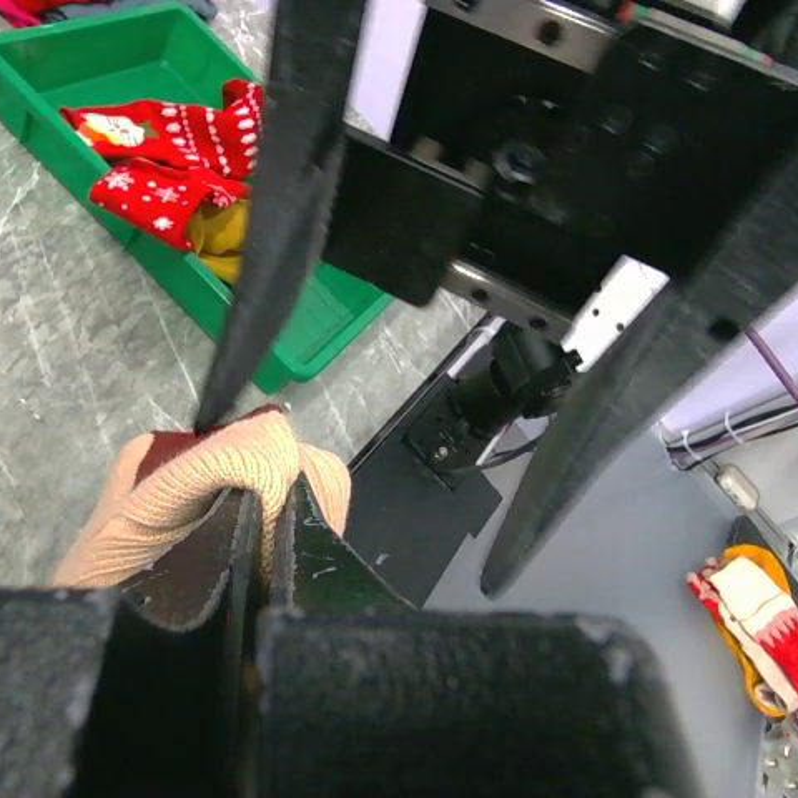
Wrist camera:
Question: How far off is the fabric at (167, 477) from the hand's fingertips? (Unit: inches) Round it.
Answer: 1 inch

